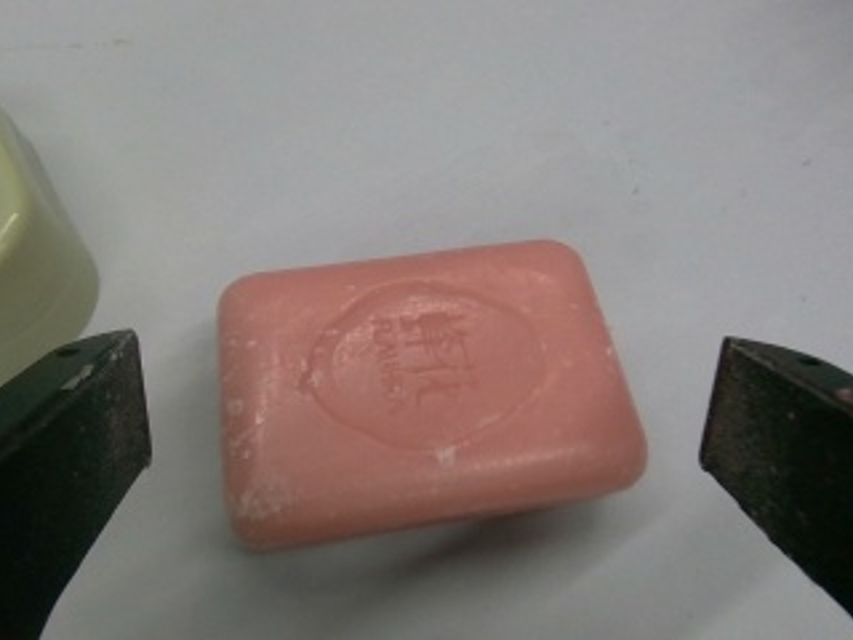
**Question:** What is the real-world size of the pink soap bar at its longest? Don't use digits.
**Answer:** seven centimetres

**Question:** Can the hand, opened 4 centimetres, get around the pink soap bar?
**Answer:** nope

